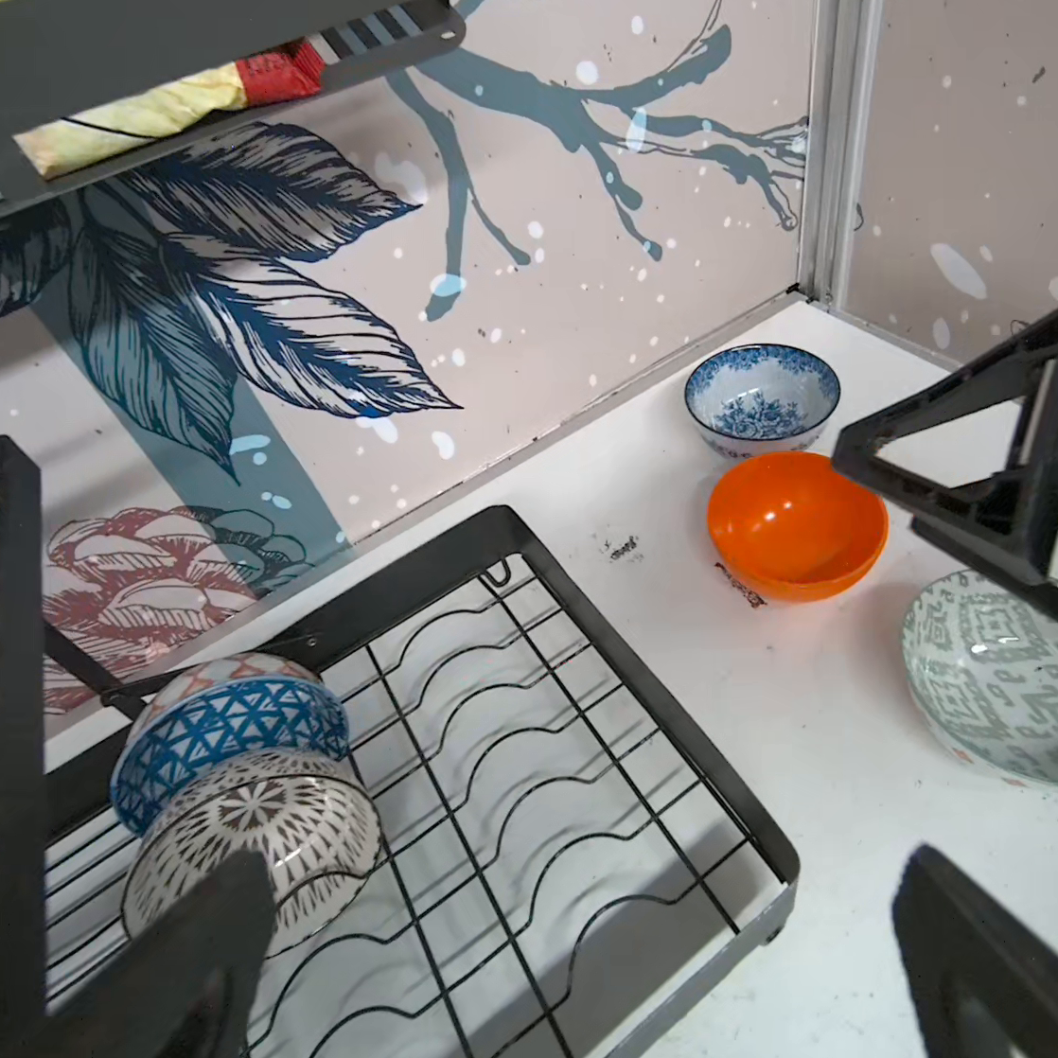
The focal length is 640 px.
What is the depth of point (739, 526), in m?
0.445
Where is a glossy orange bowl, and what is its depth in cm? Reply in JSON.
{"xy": [799, 527], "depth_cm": 44.7}
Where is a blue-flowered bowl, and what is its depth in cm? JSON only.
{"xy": [763, 409], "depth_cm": 55.4}
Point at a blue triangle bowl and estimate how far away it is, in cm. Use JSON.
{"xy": [233, 734], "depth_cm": 33.0}
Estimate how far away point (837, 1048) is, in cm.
28.6
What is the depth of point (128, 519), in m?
0.476
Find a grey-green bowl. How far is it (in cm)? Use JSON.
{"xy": [1039, 675], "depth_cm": 36.5}
